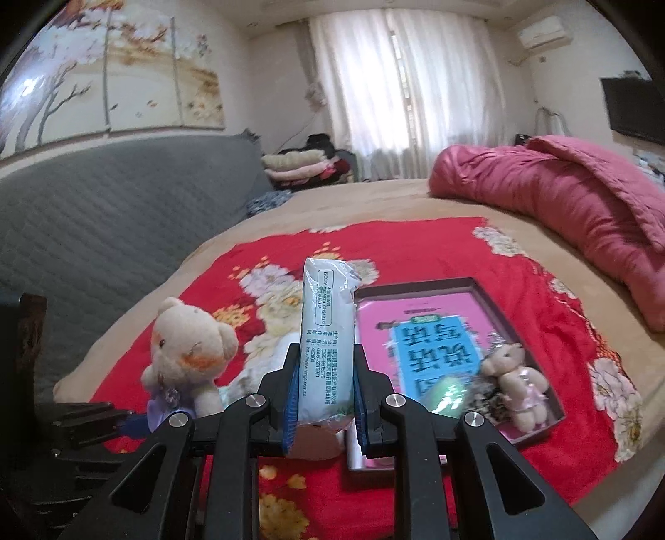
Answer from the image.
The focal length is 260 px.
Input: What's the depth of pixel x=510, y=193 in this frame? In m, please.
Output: 0.750 m
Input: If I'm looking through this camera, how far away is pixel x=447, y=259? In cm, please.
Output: 54.9 cm
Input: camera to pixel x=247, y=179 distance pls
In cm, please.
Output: 155.9 cm
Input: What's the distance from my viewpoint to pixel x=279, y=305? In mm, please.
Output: 499 mm
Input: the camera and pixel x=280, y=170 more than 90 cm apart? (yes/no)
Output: yes
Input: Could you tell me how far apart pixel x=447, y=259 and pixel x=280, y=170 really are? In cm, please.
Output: 174.6 cm
